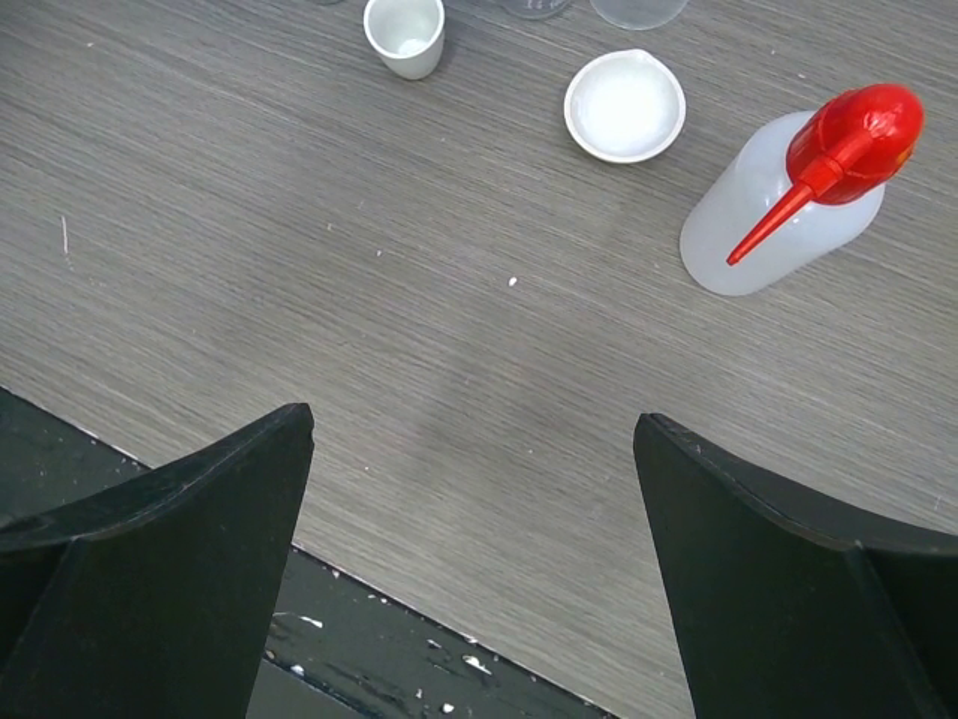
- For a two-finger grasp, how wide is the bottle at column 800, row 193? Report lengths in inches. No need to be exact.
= 2
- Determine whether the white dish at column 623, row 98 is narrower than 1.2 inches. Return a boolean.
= False
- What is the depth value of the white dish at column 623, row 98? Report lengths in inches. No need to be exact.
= 13
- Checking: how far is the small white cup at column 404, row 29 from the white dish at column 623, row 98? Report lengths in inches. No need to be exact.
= 5
